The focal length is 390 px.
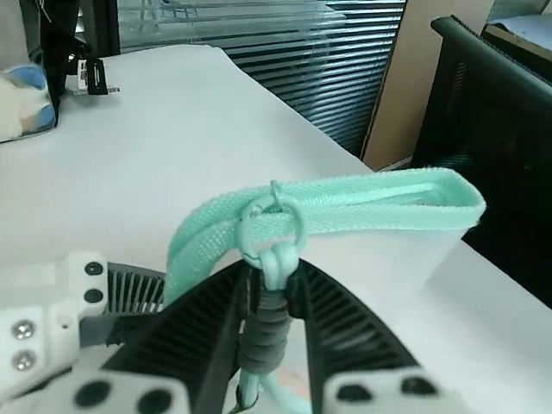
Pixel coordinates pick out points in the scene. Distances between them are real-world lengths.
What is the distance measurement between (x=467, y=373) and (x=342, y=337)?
0.979 ft

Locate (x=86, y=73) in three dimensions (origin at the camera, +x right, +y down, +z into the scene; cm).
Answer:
(-22.2, -14.8, 43.3)

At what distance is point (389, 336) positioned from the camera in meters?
0.093

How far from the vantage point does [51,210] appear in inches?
13.55

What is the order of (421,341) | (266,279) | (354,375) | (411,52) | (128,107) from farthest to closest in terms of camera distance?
(411,52), (128,107), (421,341), (266,279), (354,375)

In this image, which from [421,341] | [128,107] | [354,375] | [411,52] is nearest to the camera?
[354,375]

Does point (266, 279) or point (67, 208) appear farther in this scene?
point (67, 208)

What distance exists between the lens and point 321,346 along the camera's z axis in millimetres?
89

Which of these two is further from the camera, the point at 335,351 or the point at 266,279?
the point at 266,279

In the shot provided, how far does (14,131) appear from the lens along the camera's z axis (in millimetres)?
387

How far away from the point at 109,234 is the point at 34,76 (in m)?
0.180

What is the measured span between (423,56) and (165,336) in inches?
47.50

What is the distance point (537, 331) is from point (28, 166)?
1.681 ft

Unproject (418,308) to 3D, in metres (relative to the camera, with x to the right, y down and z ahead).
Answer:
(0.122, 0.094, 0.362)

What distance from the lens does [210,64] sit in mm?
574

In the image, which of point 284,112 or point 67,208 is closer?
point 67,208

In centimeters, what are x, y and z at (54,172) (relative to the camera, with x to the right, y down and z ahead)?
(-22.2, -3.3, 37.4)

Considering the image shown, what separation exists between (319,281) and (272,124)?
0.407 metres

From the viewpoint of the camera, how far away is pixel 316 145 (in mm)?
488

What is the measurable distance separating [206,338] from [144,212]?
30.0cm

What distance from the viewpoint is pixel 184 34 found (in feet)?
2.231

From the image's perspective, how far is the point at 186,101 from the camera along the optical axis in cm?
50.2

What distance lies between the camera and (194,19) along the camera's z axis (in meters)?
0.678
